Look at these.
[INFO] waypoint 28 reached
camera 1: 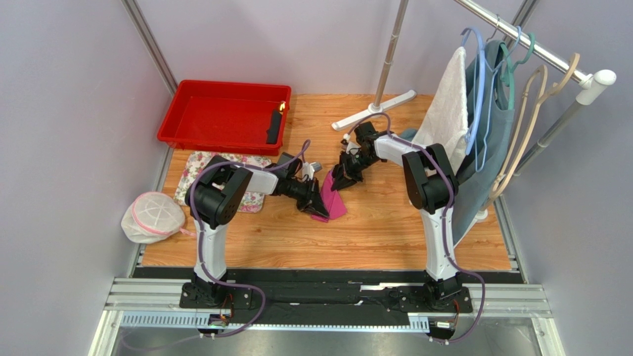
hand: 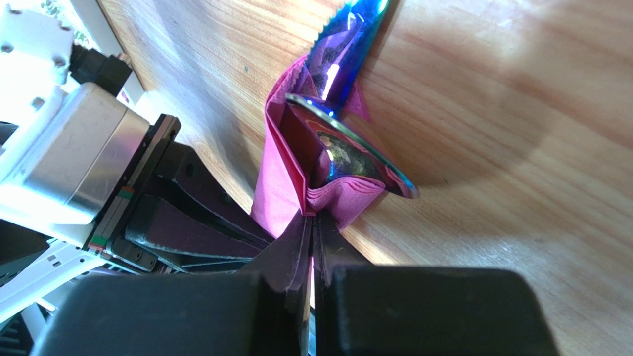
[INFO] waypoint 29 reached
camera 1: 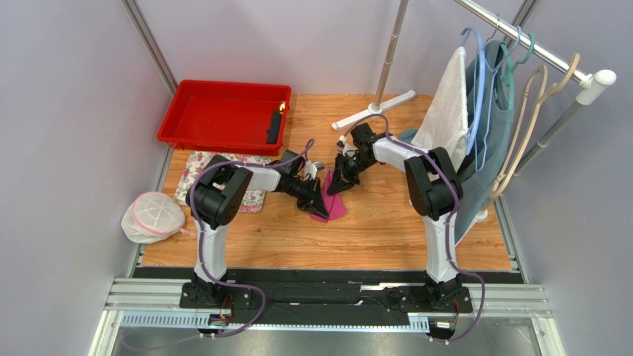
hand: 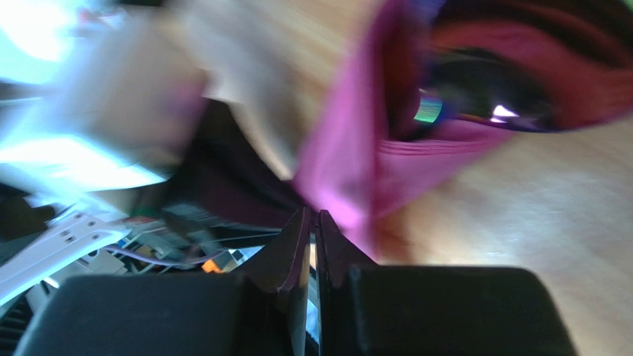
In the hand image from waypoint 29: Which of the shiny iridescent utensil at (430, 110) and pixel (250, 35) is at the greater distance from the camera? The farther one is pixel (250, 35).
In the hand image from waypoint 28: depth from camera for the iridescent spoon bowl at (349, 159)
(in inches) Its depth is about 3.9 inches.
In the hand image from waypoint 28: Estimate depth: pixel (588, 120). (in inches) Depth: 2.0 inches.
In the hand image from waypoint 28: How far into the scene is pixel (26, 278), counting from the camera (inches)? I'd estimate 15.4 inches.
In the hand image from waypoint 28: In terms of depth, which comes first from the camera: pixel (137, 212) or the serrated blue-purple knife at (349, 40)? It looks like the serrated blue-purple knife at (349, 40) is nearer.
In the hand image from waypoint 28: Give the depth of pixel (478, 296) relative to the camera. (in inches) Estimated at 1.3 inches.
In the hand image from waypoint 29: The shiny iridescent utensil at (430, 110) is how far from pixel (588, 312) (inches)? Looks like 3.4 inches.
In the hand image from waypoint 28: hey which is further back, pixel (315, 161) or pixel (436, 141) Pixel (315, 161) is further.
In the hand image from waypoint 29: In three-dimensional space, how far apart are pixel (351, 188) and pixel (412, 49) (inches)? It's about 2.9 inches.
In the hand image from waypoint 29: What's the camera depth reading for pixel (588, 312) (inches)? Approximately 4.1 inches.
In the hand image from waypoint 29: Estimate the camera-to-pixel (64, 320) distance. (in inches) Maybe 1.2 inches.
